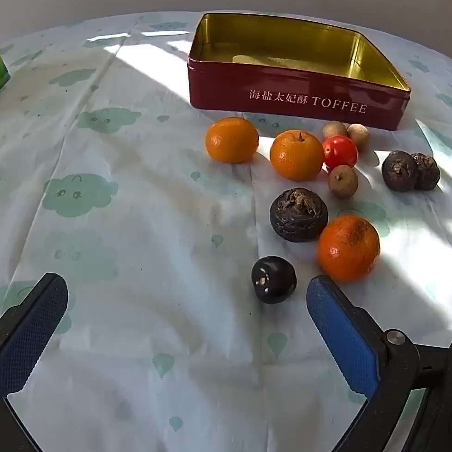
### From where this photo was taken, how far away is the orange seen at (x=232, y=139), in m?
Estimated at 0.204 m.

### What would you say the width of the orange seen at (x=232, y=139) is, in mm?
Looks like 41 mm.

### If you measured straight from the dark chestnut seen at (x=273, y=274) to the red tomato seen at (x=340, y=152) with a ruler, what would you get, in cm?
Roughly 11.7 cm.

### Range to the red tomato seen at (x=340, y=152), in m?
Maybe 0.196 m.

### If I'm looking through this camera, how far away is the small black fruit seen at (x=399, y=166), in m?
The depth is 0.182 m.

